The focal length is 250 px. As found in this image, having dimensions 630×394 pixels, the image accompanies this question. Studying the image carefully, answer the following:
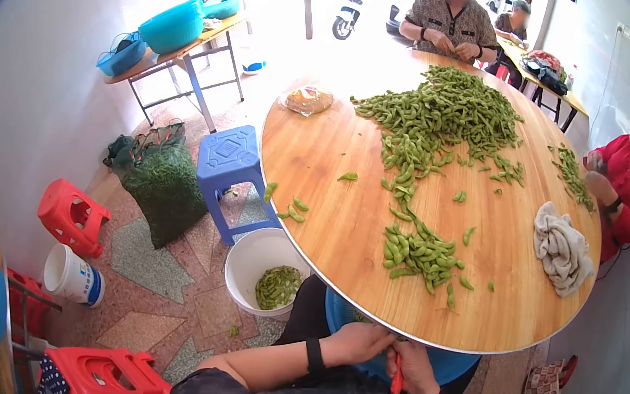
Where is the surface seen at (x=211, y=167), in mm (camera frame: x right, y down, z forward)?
(-419, -123, 952)

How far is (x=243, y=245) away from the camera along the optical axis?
0.95 meters

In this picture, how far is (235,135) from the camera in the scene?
1.04 m

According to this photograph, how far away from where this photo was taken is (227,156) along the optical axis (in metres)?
0.97

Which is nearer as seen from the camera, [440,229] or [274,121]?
[440,229]

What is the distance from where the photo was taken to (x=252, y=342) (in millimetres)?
985

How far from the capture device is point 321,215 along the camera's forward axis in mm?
468

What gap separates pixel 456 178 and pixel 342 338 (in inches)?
16.32

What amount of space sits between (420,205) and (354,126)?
27.0cm

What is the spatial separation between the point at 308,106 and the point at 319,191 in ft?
0.89

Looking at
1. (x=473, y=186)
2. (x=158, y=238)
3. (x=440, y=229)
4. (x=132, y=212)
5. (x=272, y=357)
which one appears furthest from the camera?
(x=132, y=212)

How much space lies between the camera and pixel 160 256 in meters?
1.23

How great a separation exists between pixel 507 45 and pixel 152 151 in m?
2.57

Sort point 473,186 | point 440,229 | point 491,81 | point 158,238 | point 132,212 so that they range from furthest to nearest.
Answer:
point 132,212 → point 158,238 → point 491,81 → point 473,186 → point 440,229

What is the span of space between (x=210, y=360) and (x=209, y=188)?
0.77 metres

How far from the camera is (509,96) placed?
749mm

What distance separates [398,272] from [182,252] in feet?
4.08

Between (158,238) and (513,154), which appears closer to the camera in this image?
(513,154)

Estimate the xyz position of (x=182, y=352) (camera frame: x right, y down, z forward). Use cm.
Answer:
(-67.4, 76.6, 94.2)

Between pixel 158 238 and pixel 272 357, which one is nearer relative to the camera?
pixel 272 357

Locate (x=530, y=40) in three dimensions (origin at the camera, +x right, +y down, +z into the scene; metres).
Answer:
(2.072, -1.561, 1.362)

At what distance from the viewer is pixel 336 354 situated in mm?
338

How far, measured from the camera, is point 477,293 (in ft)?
1.17
